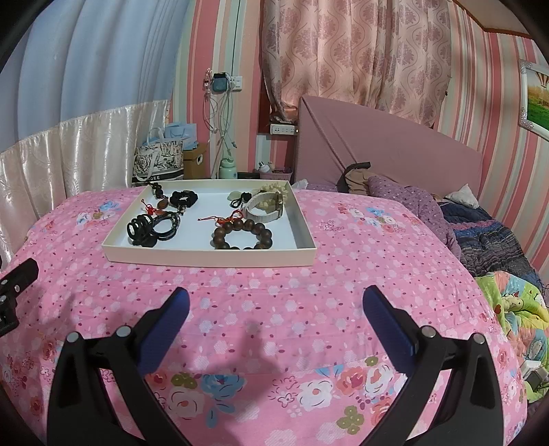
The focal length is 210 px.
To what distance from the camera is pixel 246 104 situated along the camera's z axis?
109.6 cm

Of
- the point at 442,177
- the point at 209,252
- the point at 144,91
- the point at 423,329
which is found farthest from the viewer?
the point at 442,177

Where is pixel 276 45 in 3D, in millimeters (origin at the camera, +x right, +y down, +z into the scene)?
(9, -971, 830)

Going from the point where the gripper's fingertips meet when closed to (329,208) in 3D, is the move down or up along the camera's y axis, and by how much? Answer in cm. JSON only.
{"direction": "up", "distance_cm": 7.2}

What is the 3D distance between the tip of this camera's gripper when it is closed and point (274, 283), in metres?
0.153

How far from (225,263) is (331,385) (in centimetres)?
20.7

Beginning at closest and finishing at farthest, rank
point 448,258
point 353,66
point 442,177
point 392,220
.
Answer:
point 448,258 → point 392,220 → point 353,66 → point 442,177

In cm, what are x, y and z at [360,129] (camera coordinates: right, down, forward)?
(52.6, -59.1, 113.1)

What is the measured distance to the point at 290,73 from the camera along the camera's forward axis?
99.1 centimetres

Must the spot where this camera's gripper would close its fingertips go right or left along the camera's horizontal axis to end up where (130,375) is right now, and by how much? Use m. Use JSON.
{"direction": "left", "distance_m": 0.046}

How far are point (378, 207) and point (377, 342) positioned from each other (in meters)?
0.372

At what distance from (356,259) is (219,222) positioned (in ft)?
0.786

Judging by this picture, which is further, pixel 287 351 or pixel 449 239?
pixel 449 239

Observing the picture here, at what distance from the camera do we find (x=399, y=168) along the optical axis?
124.5 cm

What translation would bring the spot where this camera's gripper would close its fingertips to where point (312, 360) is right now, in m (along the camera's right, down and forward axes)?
(0.038, 0.104, 0.057)

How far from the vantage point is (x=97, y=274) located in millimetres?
236

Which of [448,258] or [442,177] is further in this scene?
[442,177]

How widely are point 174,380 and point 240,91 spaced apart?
4.259ft

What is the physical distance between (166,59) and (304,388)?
4.596ft

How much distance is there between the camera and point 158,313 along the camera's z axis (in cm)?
7.8

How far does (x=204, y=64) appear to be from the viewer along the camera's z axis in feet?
3.020

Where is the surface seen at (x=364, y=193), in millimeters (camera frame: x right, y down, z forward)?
(494, -177, 1081)

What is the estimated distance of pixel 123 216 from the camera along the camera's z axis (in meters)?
0.316

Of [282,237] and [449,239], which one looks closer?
[282,237]

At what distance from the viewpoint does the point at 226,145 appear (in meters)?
1.208

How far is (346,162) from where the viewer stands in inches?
47.18

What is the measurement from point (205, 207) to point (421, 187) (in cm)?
157.9
